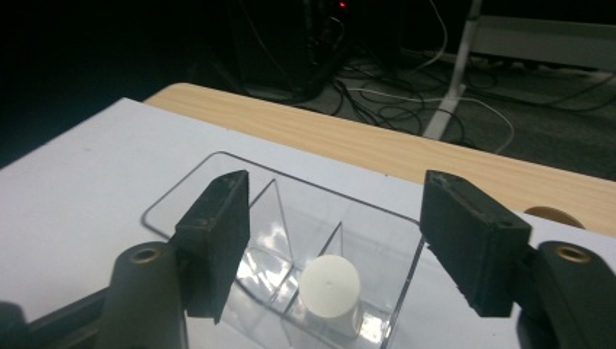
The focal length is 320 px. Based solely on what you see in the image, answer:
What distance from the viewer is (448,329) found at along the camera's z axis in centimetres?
20.1

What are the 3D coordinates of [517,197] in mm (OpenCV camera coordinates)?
(202, 22, 301)

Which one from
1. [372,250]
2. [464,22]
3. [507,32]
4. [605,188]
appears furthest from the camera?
[464,22]

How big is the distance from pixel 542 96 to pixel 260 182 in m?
1.724

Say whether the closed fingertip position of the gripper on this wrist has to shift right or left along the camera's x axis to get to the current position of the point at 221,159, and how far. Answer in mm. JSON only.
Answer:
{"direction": "left", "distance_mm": 60}

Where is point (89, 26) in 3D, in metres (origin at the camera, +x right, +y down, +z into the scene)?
(-0.642, -0.433, 0.922)

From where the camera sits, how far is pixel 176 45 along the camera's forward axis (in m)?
1.262

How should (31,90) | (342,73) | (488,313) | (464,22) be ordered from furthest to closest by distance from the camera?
(342,73)
(464,22)
(31,90)
(488,313)

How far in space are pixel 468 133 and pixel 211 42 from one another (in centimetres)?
114.9

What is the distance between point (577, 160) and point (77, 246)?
1482 millimetres

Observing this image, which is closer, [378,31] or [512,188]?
[512,188]

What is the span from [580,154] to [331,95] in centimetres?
104.3

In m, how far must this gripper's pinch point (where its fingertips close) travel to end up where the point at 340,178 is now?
0.198

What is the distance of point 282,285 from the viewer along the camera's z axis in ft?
0.735

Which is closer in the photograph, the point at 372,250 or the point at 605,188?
the point at 372,250

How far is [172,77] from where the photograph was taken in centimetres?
127.3

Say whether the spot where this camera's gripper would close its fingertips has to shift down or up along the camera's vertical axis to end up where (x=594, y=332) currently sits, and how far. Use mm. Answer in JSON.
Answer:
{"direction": "down", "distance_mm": 16}

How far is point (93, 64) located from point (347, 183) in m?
1.008

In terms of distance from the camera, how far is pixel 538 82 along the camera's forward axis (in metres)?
1.536

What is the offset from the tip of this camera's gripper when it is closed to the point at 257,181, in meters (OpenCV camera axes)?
(-0.038, -0.002, 0.071)

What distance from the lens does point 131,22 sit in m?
1.054

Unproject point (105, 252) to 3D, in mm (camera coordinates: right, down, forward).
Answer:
(-171, 66, 266)

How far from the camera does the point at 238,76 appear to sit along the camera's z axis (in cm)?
149.7

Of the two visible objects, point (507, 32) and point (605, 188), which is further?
point (507, 32)

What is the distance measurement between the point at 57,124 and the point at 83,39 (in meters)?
0.258

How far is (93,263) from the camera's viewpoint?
0.846ft

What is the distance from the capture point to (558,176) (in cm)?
31.4
